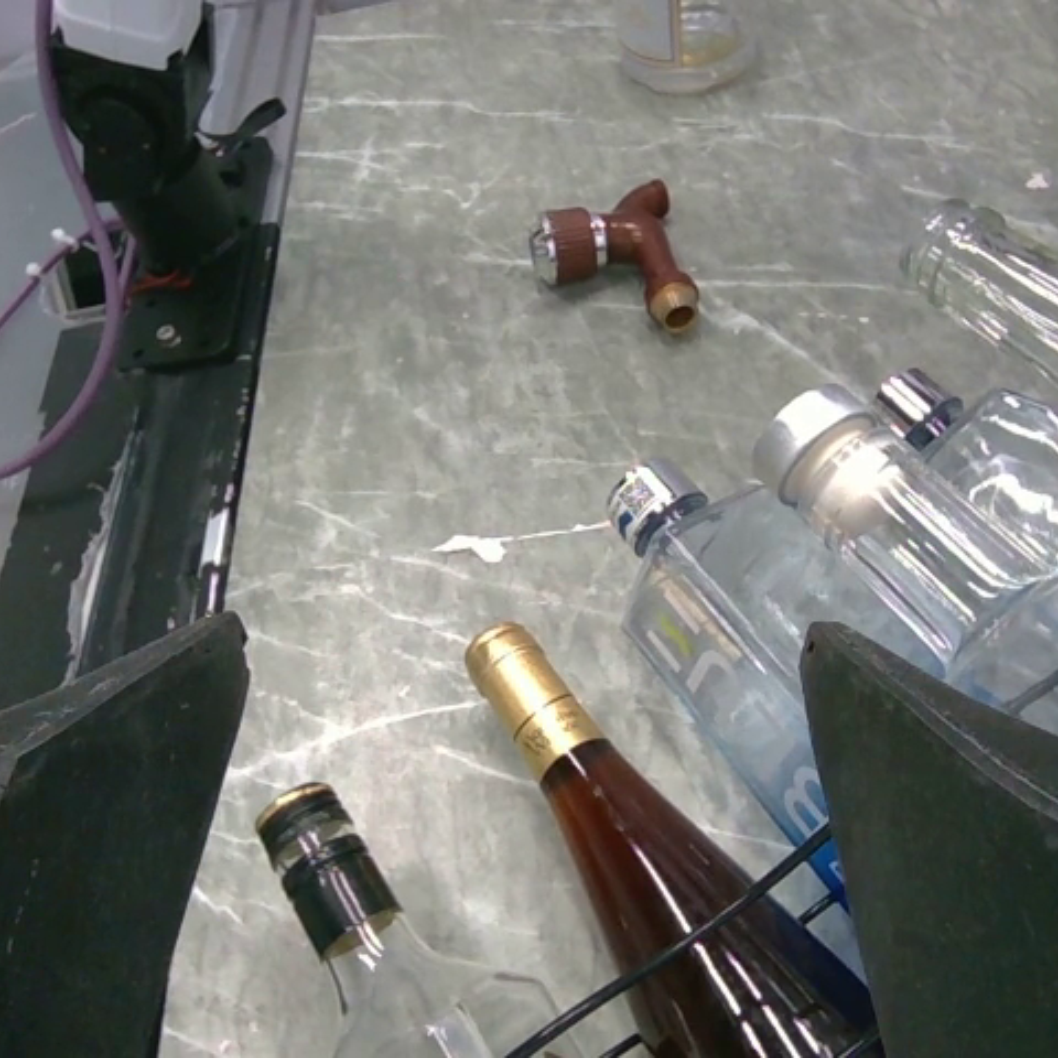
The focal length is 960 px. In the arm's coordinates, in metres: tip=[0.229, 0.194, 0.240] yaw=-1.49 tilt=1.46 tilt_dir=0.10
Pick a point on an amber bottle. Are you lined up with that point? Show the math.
Amber bottle: at (754, 997)
Spot straight below the gripper: (629, 903)
Offset right in the image: about 0.036 m
Offset up in the image: about -0.028 m
Image right, in the arm's axes = (cos(yaw), sin(yaw)) = (cos(-1.49), sin(-1.49)) = (0.081, -0.997)
Image up, in the arm's axes = (-sin(yaw), cos(yaw)) = (0.997, 0.081)
Move = offset right * image right + offset up * image up = 0.036 * (0.081, -0.997) + (-0.028) * (0.997, 0.081) = (-0.025, -0.038) m
Target = tip + move = (0.229, 0.194) + (-0.025, -0.038) = (0.204, 0.156) m
Distance to move = sqrt((-0.025)^2 + (-0.038)^2) = 0.045 m
Lined up (within 0.02 m)? 0.045 >= 0.02, so no
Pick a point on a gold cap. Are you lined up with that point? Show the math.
Gold cap: at (547, 721)
Spot straight below the gripper: (629, 903)
Offset right in the image: about -0.027 m
Offset up in the image: about 0.062 m
Image right, in the arm's axes = (cos(yaw), sin(yaw)) = (cos(-1.49), sin(-1.49)) = (0.081, -0.997)
Image up, in the arm's axes = (-sin(yaw), cos(yaw)) = (0.997, 0.081)
Move = offset right * image right + offset up * image up = -0.027 * (0.081, -0.997) + 0.062 * (0.997, 0.081) = (0.060, 0.032) m
Target = tip + move = (0.229, 0.194) + (0.060, 0.032) = (0.289, 0.226) m
Distance to move = sqrt(0.060^2 + 0.032^2) = 0.068 m
Lined up (within 0.02 m)? 0.068 >= 0.02, so no
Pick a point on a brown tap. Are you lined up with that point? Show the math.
Brown tap: at (587, 241)
Spot straight below the gripper: (629, 903)
Offset right in the image: about -0.012 m
Offset up in the image: about 0.334 m
Image right, in the arm's axes = (cos(yaw), sin(yaw)) = (cos(-1.49), sin(-1.49)) = (0.081, -0.997)
Image up, in the arm's axes = (-sin(yaw), cos(yaw)) = (0.997, 0.081)
Move = offset right * image right + offset up * image up = -0.012 * (0.081, -0.997) + 0.334 * (0.997, 0.081) = (0.332, 0.039) m
Target = tip + move = (0.229, 0.194) + (0.332, 0.039) = (0.561, 0.233) m
Distance to move = sqrt(0.332^2 + 0.039^2) = 0.334 m
Lined up (within 0.02 m)? 0.334 >= 0.02, so no
